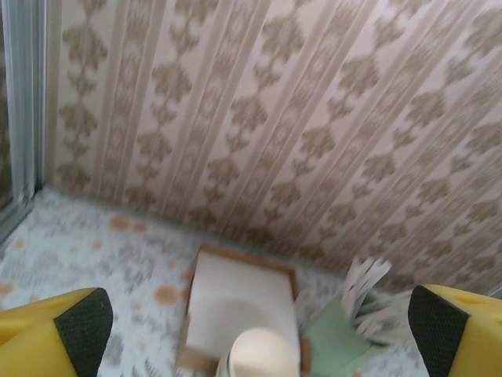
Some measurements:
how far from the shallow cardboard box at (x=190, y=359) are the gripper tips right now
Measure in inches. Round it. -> 17 inches
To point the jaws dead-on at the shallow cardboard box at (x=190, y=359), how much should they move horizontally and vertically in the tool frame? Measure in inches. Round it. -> left by 4 inches, down by 14 inches
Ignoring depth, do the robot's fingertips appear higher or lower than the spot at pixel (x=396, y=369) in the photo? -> higher
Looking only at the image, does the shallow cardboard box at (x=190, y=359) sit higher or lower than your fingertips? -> lower
